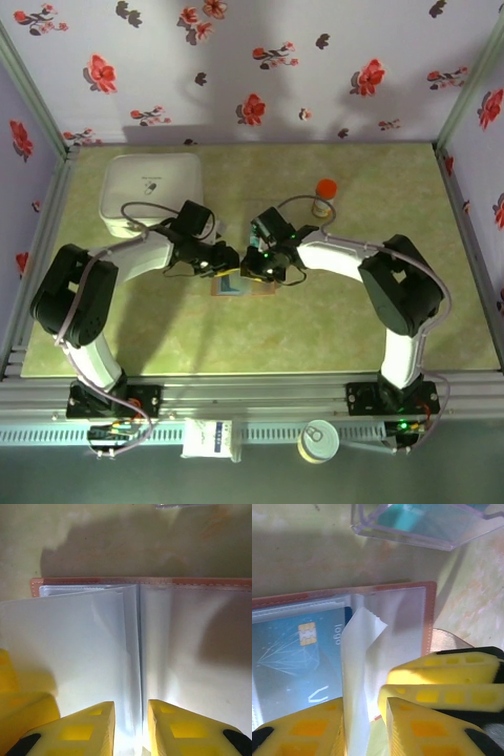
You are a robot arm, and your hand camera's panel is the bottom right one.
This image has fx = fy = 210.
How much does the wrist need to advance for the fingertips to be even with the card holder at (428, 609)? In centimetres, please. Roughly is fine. 8 cm along the approach axis.
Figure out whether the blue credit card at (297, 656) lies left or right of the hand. Left, no doubt.
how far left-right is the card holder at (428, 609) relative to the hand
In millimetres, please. Estimate: 47 mm to the right.
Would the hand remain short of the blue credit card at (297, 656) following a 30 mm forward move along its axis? no
